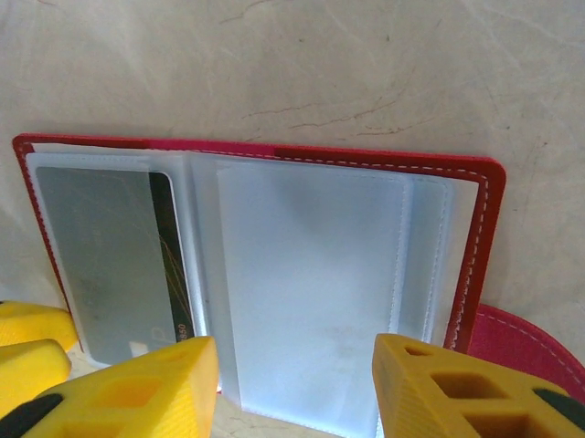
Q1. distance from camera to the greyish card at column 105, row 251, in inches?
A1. Roughly 5.0in.

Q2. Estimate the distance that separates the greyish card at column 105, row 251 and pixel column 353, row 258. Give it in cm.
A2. Roughly 8.8cm in a straight line.

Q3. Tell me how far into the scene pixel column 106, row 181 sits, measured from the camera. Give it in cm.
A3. Pixel column 106, row 181 sits about 11.5cm away.

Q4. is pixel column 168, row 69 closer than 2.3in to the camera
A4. no

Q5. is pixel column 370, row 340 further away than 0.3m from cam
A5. no

